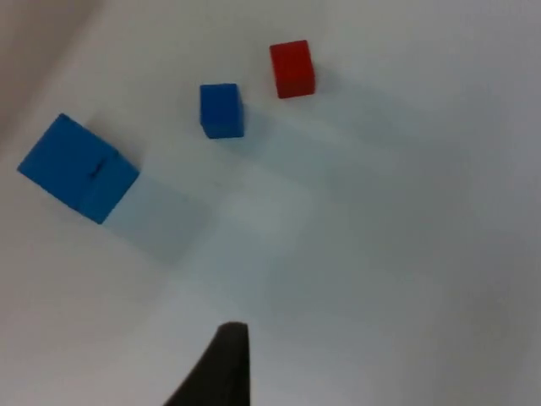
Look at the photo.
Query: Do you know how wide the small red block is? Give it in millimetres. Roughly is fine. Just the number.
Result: 29
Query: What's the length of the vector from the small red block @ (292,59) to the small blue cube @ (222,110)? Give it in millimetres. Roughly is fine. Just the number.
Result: 64
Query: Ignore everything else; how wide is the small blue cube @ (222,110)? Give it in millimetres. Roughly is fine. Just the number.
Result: 31
